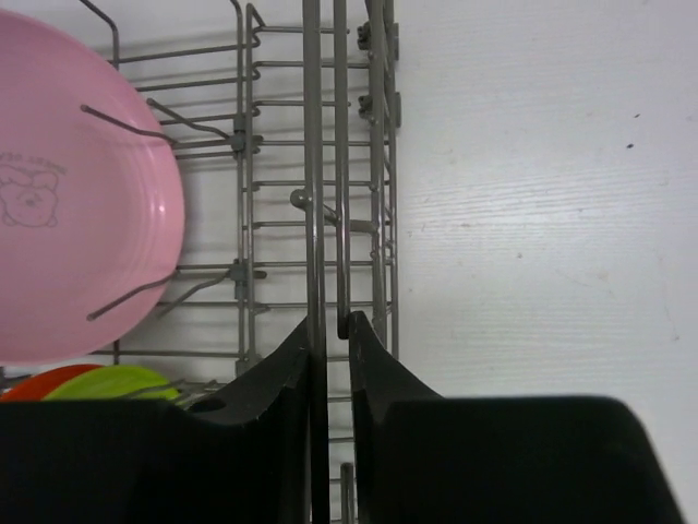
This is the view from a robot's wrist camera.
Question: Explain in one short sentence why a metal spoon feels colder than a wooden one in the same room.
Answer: Metal conducts heat away from your hand faster than wood does.

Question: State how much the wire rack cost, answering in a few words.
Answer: Can't tell from the photo.

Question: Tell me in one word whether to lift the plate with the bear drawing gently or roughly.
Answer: Gently

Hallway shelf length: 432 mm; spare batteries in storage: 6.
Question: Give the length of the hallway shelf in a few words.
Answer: It's 432 mm.

Question: How far away from the viewer does the pink plate seen at (77, 207) sit (meters)? No need to be exact.
Answer: About 0.28 m.

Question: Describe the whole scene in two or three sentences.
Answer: A metal wire rack stands on a white surface, holding a pink plate with a cartoon bear on it. The edges of a red item and a green item show at the lower left. Two dark gripper fingers reach in from the bottom, over the rack's wires.

